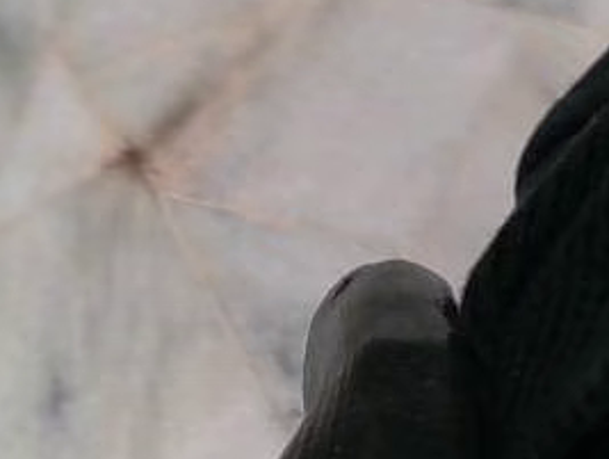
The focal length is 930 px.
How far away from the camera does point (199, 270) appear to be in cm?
76.7

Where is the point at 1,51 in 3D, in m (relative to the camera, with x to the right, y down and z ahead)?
(-0.268, -0.159, 0.857)

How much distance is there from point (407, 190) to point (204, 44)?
0.740ft

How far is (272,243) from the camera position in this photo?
2.490 ft

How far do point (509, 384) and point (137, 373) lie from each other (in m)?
0.710

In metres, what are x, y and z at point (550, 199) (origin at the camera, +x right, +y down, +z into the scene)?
(0.019, -0.002, 0.068)

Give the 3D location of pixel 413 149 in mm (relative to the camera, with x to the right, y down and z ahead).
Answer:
(91, -65, 753)

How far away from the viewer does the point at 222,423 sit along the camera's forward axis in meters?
0.724

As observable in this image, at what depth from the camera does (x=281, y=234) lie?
29.87 inches

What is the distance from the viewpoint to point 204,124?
0.800 meters

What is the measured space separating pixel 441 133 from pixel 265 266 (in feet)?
0.589

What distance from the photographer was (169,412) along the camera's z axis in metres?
0.736

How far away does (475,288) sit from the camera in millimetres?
75

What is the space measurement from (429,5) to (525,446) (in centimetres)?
75.6

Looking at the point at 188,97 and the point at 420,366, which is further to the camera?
the point at 188,97

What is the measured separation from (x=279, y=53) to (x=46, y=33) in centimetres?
21.5

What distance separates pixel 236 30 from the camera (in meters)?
0.815

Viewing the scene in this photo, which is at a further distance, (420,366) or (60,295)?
(60,295)

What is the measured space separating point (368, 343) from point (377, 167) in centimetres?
69.3

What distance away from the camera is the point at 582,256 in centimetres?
6.4
